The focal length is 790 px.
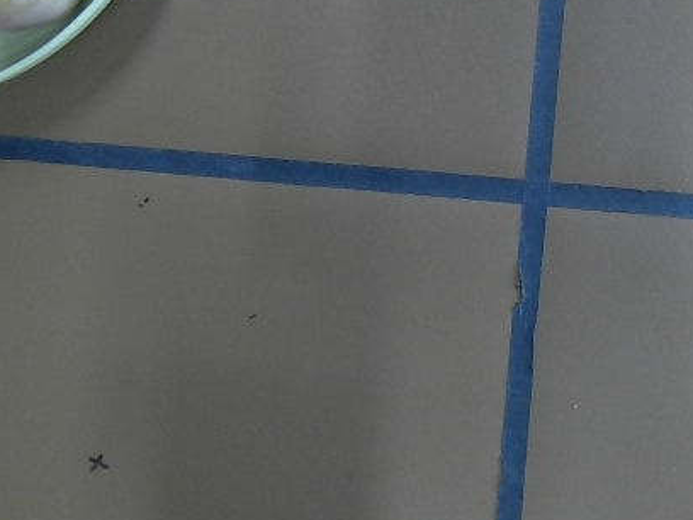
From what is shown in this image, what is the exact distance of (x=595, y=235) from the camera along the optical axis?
31.2 centimetres

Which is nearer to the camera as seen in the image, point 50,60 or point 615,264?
point 615,264

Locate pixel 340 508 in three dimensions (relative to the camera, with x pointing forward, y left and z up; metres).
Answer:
(0.318, 0.002, -0.099)

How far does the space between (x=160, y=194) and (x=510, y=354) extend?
0.515ft

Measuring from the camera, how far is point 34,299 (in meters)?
0.331

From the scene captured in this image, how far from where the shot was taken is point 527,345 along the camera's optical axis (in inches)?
12.33

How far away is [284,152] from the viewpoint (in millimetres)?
324

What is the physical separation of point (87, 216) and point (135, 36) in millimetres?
77

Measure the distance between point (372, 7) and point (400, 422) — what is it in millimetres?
170

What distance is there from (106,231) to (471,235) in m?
0.150

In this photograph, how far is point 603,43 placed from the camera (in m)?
0.313

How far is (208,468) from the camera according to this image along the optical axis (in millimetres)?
323

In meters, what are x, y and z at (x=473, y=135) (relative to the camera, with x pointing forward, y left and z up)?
(0.317, -0.052, 0.051)

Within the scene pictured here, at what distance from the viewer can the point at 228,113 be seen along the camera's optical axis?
12.83 inches

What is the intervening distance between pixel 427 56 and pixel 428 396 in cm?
13.8

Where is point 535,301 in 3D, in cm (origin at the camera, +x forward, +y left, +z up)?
(31.3, -7.6, -1.7)

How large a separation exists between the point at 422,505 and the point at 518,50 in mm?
188

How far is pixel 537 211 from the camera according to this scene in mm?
314

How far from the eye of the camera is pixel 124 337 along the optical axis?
32.8 cm
